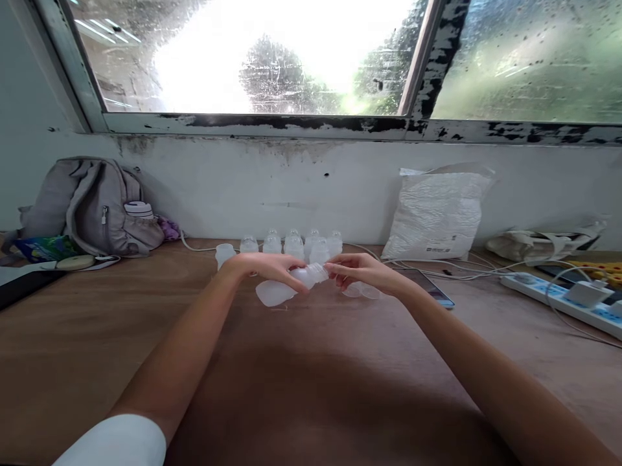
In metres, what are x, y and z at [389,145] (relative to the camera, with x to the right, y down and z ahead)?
(0.209, -0.311, 0.579)

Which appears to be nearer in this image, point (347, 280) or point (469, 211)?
point (347, 280)

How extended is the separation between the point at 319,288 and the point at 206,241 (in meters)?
0.454

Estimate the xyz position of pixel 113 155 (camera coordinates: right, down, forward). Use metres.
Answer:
(-0.572, -0.299, 0.543)

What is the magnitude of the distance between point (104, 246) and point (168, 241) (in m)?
0.162

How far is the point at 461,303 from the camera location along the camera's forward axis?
0.468m

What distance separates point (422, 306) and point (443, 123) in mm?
699

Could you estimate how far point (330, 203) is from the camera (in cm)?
65.8

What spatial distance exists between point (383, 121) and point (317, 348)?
71.6cm

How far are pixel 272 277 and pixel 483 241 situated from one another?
0.895 metres

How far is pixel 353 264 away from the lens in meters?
0.351

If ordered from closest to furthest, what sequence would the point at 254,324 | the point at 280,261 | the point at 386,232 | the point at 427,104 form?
the point at 280,261 → the point at 254,324 → the point at 427,104 → the point at 386,232

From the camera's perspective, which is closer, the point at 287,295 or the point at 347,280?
the point at 287,295

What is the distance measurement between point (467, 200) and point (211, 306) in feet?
2.133

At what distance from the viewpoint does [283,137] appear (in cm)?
58.1

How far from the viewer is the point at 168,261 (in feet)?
1.772

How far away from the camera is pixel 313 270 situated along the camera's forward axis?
0.328m

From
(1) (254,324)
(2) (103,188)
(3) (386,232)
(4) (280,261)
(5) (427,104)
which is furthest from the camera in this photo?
(3) (386,232)

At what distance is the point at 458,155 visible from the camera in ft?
1.967

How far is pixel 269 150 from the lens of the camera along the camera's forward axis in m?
0.569

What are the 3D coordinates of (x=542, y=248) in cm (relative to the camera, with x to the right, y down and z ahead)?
(67.1, 6.0, 67.4)

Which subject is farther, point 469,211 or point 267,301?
point 469,211

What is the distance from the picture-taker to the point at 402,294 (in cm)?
29.0
